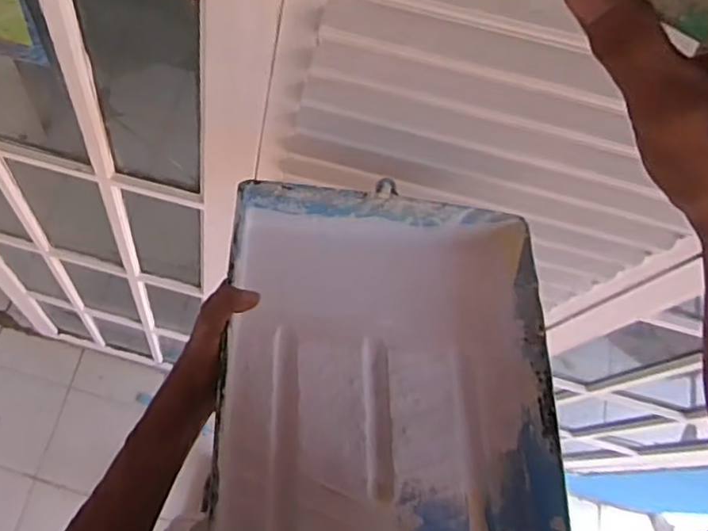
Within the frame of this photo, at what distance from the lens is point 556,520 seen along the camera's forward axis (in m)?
0.560

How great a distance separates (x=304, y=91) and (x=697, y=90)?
40.3 cm

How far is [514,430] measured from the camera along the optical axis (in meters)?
0.601

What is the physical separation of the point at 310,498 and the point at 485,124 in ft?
1.191

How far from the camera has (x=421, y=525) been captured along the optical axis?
547mm

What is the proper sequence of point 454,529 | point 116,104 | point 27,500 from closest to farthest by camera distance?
point 454,529 < point 27,500 < point 116,104

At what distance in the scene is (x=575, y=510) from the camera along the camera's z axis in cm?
229.7

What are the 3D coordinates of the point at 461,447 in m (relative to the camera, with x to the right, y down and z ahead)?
(0.091, 0.162, 0.588)

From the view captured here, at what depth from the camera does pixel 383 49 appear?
53.6cm

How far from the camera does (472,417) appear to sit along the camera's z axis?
1.977 ft

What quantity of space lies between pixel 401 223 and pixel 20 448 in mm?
2012

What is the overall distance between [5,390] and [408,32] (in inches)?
84.52

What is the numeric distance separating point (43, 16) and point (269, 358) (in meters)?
0.390

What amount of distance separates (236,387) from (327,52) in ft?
1.007

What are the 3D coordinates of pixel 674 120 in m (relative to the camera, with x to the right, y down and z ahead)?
(0.114, -0.054, 0.256)

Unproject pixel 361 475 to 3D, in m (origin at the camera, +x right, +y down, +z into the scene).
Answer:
(0.004, 0.180, 0.548)

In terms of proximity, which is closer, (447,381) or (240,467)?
(240,467)

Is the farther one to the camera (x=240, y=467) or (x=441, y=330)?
(x=441, y=330)

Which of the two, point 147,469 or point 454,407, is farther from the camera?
point 454,407

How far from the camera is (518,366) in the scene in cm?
62.5

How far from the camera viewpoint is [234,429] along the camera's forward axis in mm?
529

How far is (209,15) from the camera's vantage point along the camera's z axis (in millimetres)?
518

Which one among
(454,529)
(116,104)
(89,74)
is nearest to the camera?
(454,529)
